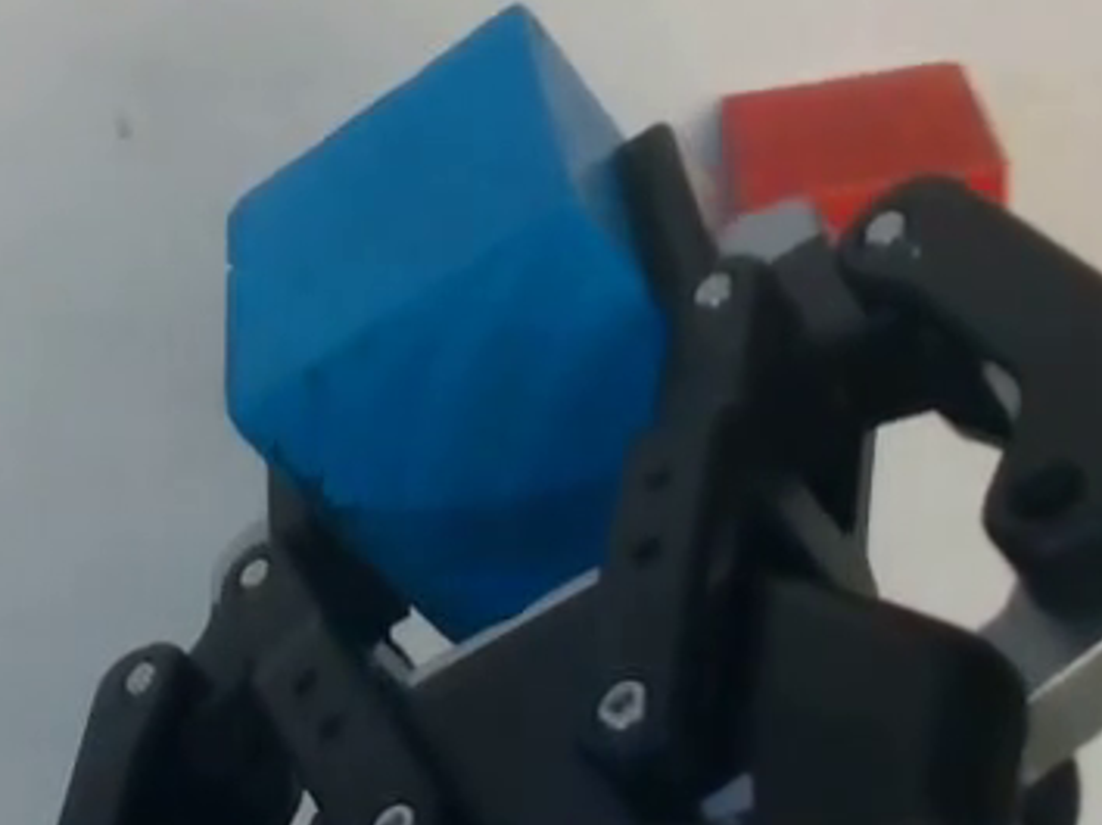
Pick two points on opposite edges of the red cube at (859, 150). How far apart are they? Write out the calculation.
Physical size ≈ 5.4 cm
Opposite edges: (716, 172), (990, 130)
Size in pixels = sqrt((990 - 716)^2 + (172 - 130)^2) = 277 px
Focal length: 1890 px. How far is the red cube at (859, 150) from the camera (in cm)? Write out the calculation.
Distance from the camera = focal length * physical size / size in pixels = 1890 * 5.4 / 277 = 36.8 cm
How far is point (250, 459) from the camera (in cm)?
47.5
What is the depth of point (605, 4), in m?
0.398
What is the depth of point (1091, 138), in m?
0.408
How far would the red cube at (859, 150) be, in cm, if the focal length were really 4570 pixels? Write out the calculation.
Distance from the camera = focal length * physical size / size in pixels = 4570 * 5.4 / 277 = 89.1 cm
